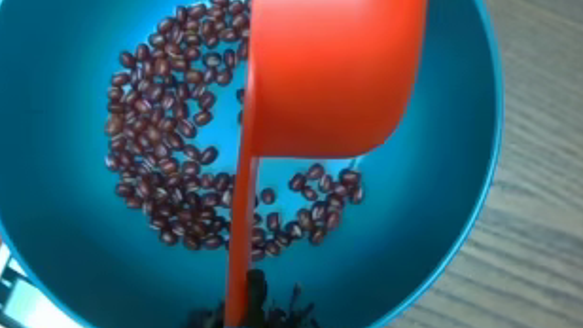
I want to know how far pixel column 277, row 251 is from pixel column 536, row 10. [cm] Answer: About 17.2 centimetres.
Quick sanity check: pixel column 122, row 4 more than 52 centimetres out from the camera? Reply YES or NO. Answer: NO.
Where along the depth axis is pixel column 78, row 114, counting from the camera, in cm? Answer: About 24.1 centimetres.
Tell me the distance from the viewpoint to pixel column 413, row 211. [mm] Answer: About 223 millimetres.
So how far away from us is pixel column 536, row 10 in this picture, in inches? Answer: About 11.7 inches.
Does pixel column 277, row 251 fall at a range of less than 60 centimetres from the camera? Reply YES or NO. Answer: YES.
